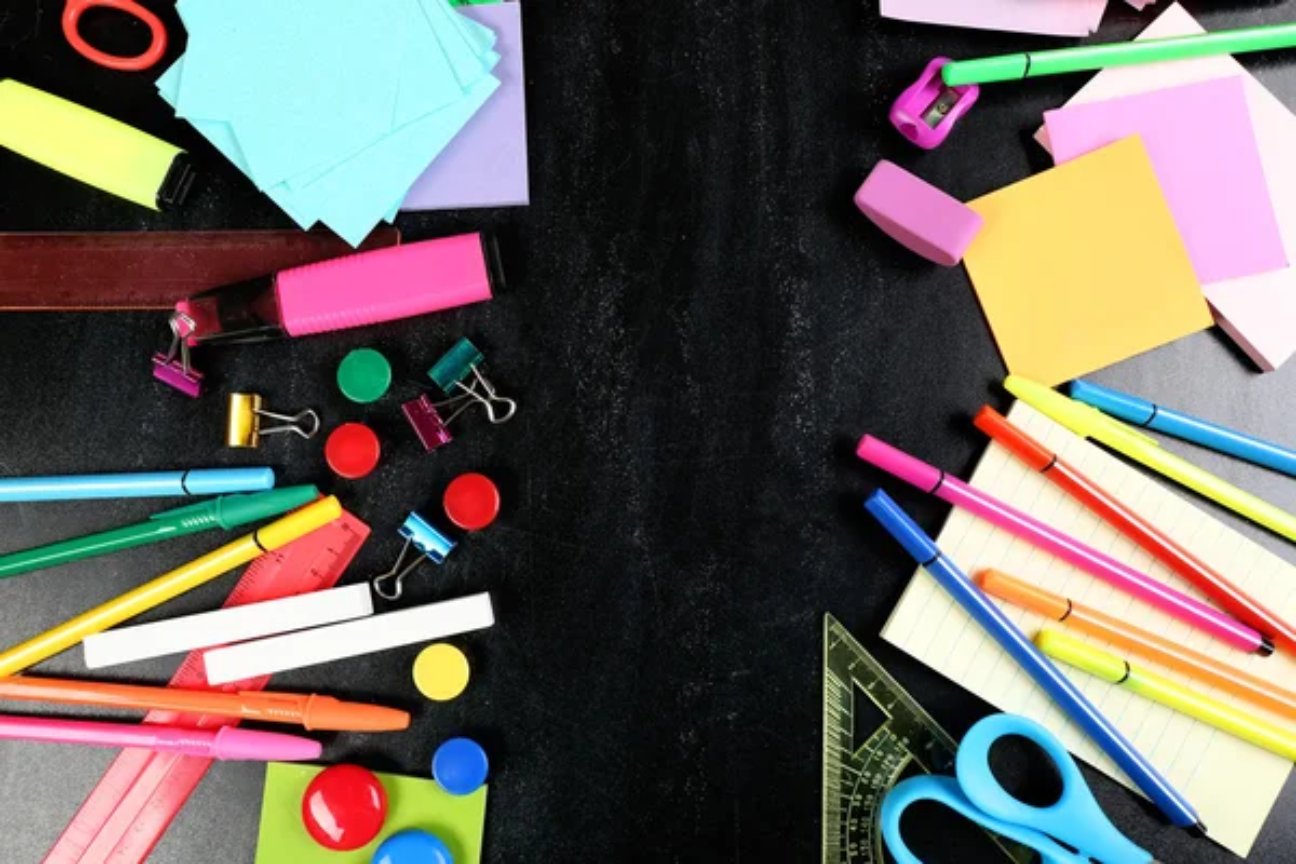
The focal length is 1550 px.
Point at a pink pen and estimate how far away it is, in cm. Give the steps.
Location: (1063, 547)
Edge pixels: (860, 443), (1271, 651)
Apparent span = sqrt((1271 - 860)**2 + (651 - 443)**2) = 461 px
Real span ~ 16.8 cm
Distance = focal length * real span / apparent span = 1550 * 16.8 / 461 = 56.5 cm
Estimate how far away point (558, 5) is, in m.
0.595
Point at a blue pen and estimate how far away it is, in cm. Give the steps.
Location: (1029, 659)
Edge pixels: (873, 495), (1202, 832)
Apparent span = sqrt((1202 - 873)**2 + (832 - 495)**2) = 471 px
Real span ~ 17.0 cm
Distance = focal length * real span / apparent span = 1550 * 17.0 / 471 = 55.9 cm
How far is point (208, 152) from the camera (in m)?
0.589
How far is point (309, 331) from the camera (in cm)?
57.5
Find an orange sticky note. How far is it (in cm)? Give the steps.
Location: (1083, 266)
Edge pixels: (1001, 351), (1161, 191)
Apparent span = sqrt((1161 - 1001)**2 + (351 - 191)**2) = 226 px
Real span ~ 8.5 cm
Distance = focal length * real span / apparent span = 1550 * 8.5 / 226 = 58.3 cm
